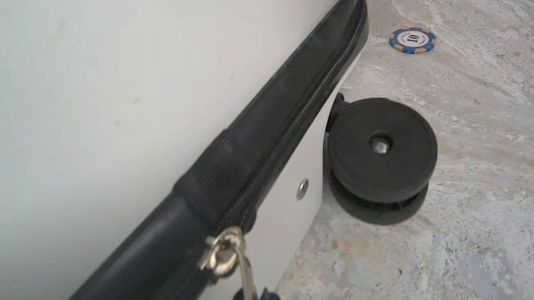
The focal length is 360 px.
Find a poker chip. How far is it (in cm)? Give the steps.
Location: (413, 40)
Edges: (389, 41), (435, 41)
Size in the image = 435 - 389 = 46 px
Physical size: about 4.2 cm
Depth = focal length * physical size / size in the image = 360 * 4.2 / 46 = 32.9 cm
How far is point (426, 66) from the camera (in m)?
0.316
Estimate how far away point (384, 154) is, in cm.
19.8
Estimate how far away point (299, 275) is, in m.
0.200
